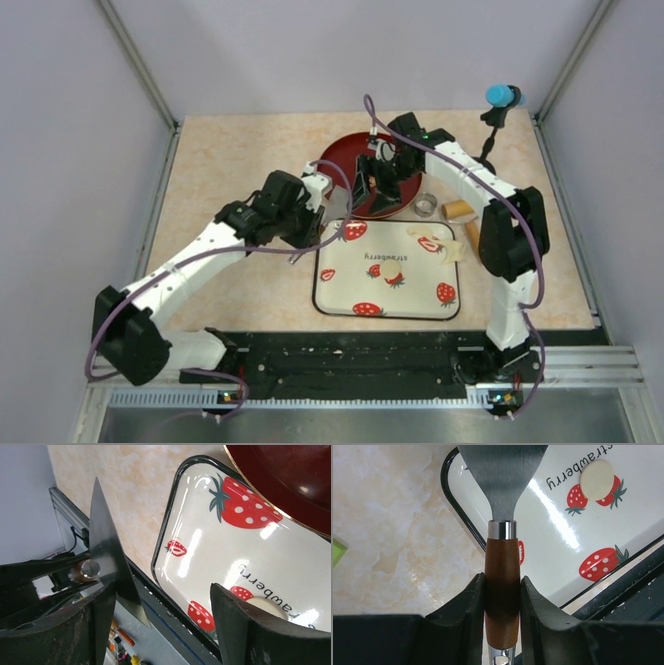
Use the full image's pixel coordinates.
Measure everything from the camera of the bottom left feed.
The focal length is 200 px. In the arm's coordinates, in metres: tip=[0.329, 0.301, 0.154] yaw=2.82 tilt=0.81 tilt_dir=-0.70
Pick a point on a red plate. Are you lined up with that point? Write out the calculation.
Red plate: at (307, 482)
Where the gripper would land if it went straight down: (246, 529)
Offset right in the image ≈ 0.042 m
Offset up in the image ≈ 0.059 m
Image right, in the arm's axes = (cos(yaw), sin(yaw)) = (cos(2.82), sin(2.82)) = (-0.949, 0.316)
Image up, in the arm's axes = (-sin(yaw), cos(yaw)) = (-0.316, -0.949)
Move = offset right × image right + offset up × image up = 0.042 × (-0.949, 0.316) + 0.059 × (-0.316, -0.949) = (-0.059, -0.043) m
New position = tip + move = (0.329, 0.301) + (-0.059, -0.043) = (0.270, 0.258) m
Distance to move = √((-0.059)² + (-0.043)²) = 0.073 m
Lined up (within 0.02 m)? 0.073 ≥ 0.02, so no
